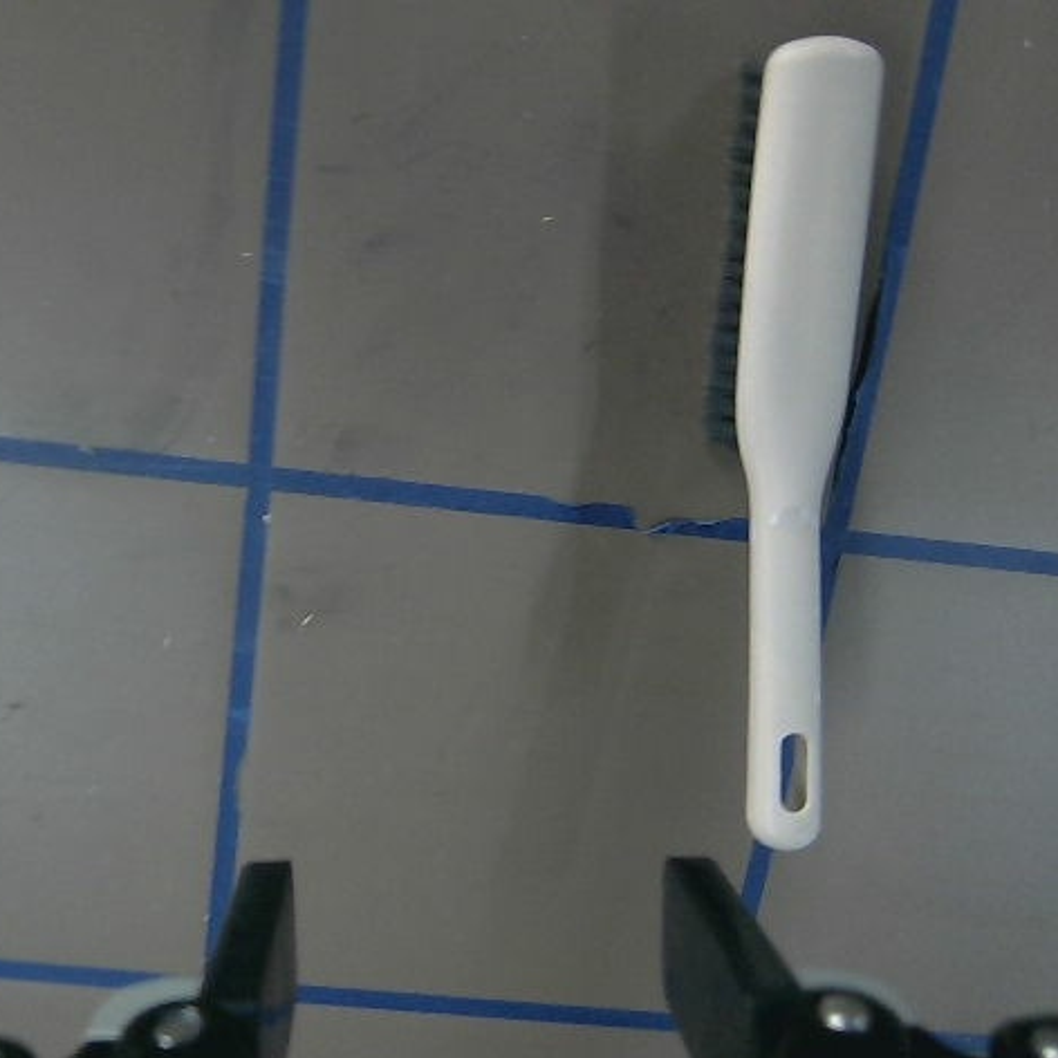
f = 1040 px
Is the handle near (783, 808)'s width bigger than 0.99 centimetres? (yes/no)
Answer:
yes
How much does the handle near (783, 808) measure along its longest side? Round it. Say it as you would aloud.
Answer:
twelve centimetres
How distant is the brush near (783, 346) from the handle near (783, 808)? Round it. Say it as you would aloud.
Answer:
sixteen centimetres
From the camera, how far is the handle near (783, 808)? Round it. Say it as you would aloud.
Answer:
thirty-seven centimetres
